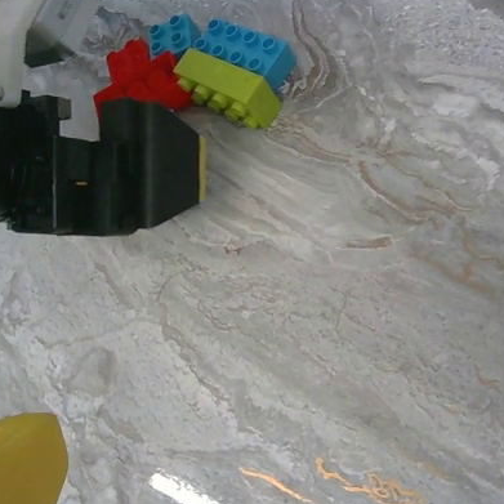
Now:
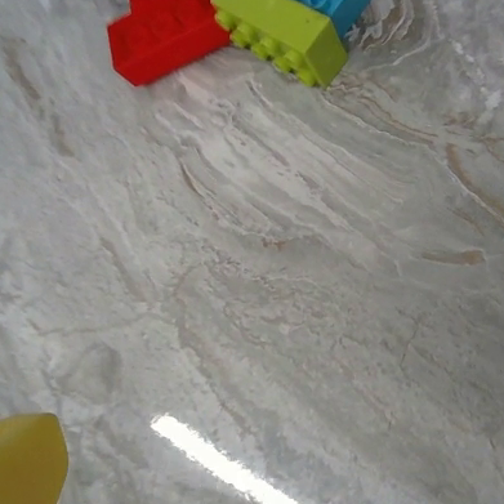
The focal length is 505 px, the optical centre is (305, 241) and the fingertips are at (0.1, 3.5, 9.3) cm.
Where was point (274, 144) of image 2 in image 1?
[230, 175]
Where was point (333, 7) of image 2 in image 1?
[266, 68]
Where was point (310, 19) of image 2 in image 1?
[248, 79]
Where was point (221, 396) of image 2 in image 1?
[198, 374]
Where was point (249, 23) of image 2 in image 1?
[203, 85]
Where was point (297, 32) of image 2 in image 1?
[239, 89]
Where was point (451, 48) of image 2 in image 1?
[358, 91]
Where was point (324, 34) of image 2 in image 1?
[259, 88]
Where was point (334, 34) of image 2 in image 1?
[268, 88]
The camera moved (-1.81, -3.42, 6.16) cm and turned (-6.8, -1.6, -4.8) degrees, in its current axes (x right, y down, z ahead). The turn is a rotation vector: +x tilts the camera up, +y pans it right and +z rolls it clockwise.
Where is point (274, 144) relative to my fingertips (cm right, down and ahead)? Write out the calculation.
In image 1: (230, 175)
Lens distortion: small
Without the rotation = (230, 175) rotated by (6.8, 1.6, 4.8) degrees = (251, 108)
Shift in y = 108 - 144 = -36 px
Pixels from centre = 108 - 241 = -133 px
Depth = (focal length × move down - pixels from centre × move ahead) / shift = (505 × (-3.42) - (-133) × 6.16) / (-36) = (-1727.1 - (-819.28)) / (-36) = -907.82 / (-36) = 25.2 cm
Right of the camera = (x - centre x) × depth / focal length = (274 - 305) × 25.2 / 505 = -1.5 cm
Down from the camera = (y - centre y) × depth / focal length = (144 - 241) × 25.2 / 505 = -4.8 cm
From the fingertips = (right, down, depth) - fingertips = (-1.5, -4.8, 25.2) - (0.1, 3.5, 9.3) = (-1.6, -8.3, 15.9) cm
Is that point where the fingertips would close? no
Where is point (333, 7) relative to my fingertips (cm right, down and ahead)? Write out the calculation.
In image 1: (266, 68)
Lens distortion: small
Without the rotation = (266, 68) rotated by (6.8, 1.6, 4.8) degrees = (296, -4)
Shift in x = 296 - 333 = -37 px
Pixels from centre = 296 - 305 = -9 px
Depth = (focal length × move right - pixels from centre × move ahead) / shift = (505 × (-1.81) - (-9) × 6.16) / (-37) = (-914.05 - (-55.44)) / (-37) = -858.61 / (-37) = 23.2 cm
Right of the camera ≈ 1.3 cm
Down from the camera ≈ -10.9 cm
From the fingertips = (right, down, depth) - fingertips = (1.3, -10.9, 23.2) - (0.1, 3.5, 9.3) = (1.2, -14.4, 13.9) cm
Is that point where the fingertips would close? no
